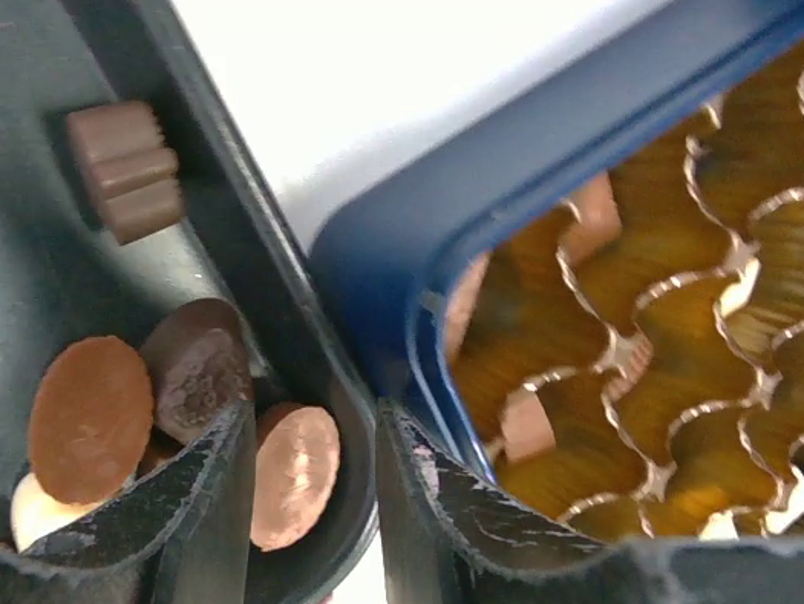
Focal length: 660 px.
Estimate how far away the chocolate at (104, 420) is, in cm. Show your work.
True span: about 2.4 cm
Edge pixels: (31, 420), (152, 420)
Apparent span = 152 - 31 = 121 px
Distance = focal length * true span / apparent span = 660 * 2.4 / 121 = 13.1 cm
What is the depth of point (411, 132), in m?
0.172
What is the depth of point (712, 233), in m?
0.174
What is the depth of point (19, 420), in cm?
15.0
